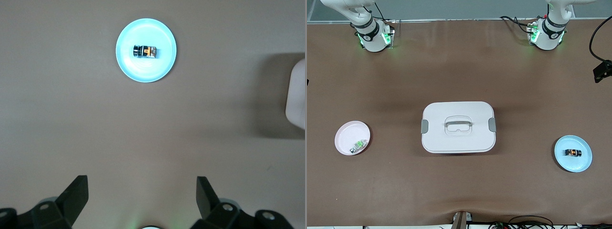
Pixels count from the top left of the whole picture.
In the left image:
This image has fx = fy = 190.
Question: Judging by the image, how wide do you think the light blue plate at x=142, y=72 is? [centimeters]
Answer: 18.5 cm.

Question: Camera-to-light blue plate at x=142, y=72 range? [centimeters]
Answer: 58.3 cm.

